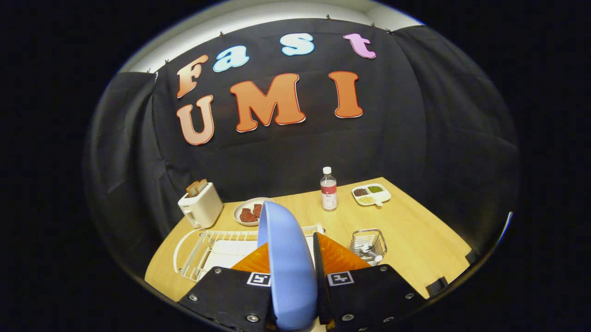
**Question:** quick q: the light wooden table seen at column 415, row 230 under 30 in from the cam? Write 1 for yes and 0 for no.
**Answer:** 1

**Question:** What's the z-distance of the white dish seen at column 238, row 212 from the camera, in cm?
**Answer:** Approximately 59.1 cm.

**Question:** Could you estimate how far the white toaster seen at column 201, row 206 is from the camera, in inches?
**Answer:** It's roughly 18.6 in from the lens.

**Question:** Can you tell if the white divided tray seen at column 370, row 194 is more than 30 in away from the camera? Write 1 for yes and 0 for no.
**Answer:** 0

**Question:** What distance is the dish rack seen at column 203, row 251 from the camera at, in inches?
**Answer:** Roughly 14.6 in.

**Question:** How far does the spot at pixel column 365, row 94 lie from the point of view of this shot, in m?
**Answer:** 0.617 m.

